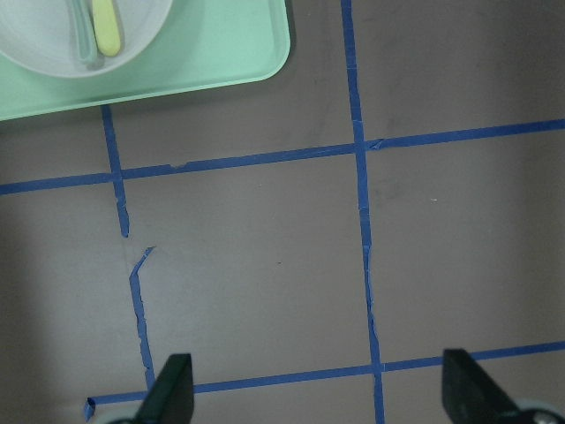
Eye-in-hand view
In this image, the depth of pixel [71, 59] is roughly 390mm.
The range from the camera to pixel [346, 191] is 417mm.
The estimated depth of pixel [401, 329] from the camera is 438mm.
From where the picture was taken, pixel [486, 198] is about 421mm away.
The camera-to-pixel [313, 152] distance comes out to 411mm.
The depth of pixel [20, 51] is 385mm.
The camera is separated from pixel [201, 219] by 417mm.
